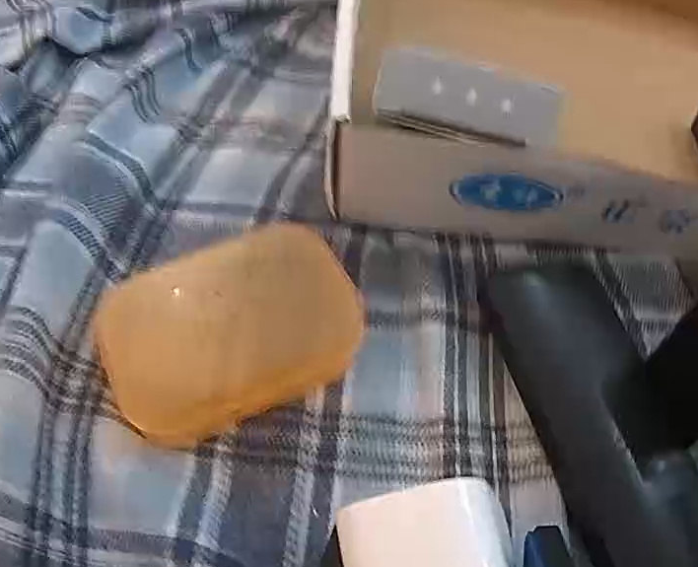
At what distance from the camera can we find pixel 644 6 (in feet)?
0.911

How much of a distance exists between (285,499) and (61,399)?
60 mm

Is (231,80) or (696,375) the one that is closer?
(696,375)

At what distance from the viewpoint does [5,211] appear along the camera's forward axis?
18.2cm

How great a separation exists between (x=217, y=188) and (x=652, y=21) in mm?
239

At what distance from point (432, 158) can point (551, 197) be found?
0.121ft

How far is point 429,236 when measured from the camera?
0.583 ft

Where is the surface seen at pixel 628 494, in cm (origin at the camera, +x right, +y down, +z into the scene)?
(6.2, 4.6, 11.9)

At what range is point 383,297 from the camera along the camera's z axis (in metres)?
0.164

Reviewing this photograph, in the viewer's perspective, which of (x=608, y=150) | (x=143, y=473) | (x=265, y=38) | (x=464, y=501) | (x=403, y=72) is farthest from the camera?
(x=265, y=38)

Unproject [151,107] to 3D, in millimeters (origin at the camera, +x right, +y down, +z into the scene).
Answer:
(-70, -63, 200)

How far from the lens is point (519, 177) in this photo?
0.156 metres

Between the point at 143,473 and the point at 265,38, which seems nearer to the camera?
the point at 143,473

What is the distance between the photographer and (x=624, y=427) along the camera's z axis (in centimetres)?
12.9

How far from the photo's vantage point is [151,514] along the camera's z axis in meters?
0.120

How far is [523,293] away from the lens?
15.3 centimetres

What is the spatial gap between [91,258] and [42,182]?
5.9cm

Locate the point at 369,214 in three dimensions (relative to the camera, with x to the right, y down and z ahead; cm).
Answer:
(0.5, -2.0, 17.3)

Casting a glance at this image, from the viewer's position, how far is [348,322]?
5.52 inches

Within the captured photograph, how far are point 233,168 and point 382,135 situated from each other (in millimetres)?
66

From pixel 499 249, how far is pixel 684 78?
0.517ft

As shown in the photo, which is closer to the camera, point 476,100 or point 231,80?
point 476,100

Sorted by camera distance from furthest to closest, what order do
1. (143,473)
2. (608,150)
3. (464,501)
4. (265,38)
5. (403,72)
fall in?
1. (265,38)
2. (608,150)
3. (403,72)
4. (143,473)
5. (464,501)
